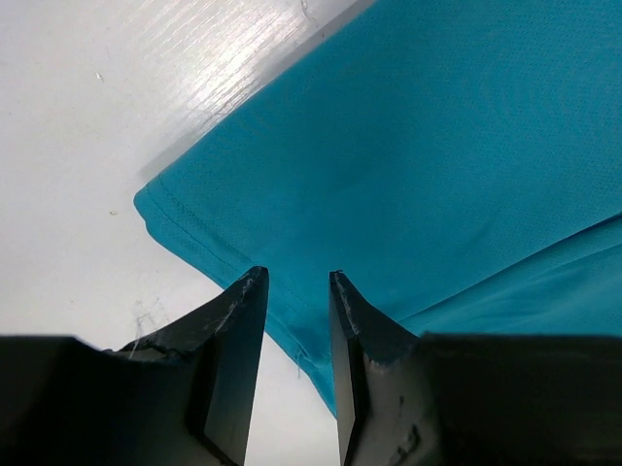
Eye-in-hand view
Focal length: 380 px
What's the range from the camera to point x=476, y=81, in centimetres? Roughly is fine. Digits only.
15
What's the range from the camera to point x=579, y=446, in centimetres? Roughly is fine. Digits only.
3
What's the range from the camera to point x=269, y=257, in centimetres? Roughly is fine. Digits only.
19
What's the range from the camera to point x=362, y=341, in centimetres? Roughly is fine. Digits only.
8
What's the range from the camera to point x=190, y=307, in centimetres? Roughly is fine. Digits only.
22
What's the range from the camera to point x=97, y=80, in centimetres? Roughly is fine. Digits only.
16
